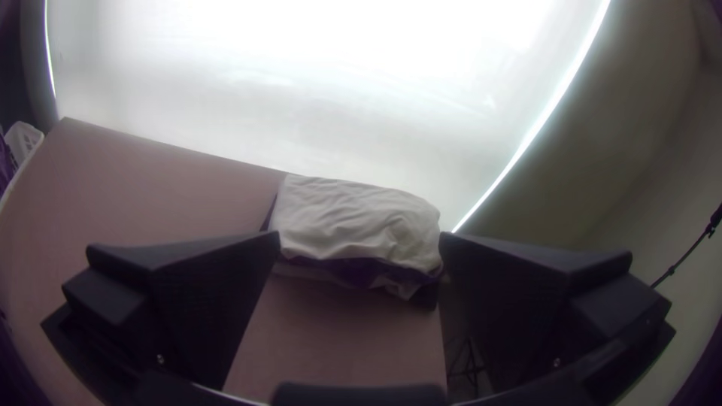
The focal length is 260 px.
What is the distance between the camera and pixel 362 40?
0.497 metres

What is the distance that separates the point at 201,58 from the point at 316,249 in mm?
525

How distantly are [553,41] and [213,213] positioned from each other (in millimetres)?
871

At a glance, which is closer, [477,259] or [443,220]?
[477,259]

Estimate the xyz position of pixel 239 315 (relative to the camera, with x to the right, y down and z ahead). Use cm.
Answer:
(-4.1, 4.8, 7.0)

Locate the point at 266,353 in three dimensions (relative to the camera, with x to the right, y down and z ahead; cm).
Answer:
(-14.1, 26.9, 29.3)

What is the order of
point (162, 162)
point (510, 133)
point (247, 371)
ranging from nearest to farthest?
point (247, 371) → point (162, 162) → point (510, 133)

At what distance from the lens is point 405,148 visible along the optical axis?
2.255 ft

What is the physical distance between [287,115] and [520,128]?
2.101 feet

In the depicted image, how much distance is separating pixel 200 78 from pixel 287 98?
0.795 feet

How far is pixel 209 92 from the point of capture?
1.826 ft

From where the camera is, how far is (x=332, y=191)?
438 millimetres

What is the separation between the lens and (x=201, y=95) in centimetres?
55.8

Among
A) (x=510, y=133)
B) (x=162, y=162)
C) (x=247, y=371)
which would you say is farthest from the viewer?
(x=510, y=133)

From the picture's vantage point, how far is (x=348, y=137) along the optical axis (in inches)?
25.97

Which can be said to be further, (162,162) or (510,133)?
(510,133)

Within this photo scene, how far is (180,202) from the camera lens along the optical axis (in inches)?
16.51

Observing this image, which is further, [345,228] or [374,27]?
[374,27]

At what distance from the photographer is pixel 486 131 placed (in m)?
0.649

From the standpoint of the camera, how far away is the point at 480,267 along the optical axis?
0.075 meters

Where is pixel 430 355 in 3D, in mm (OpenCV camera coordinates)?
(120, 320, 357)

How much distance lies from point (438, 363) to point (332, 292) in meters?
0.235

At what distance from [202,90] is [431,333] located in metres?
0.751
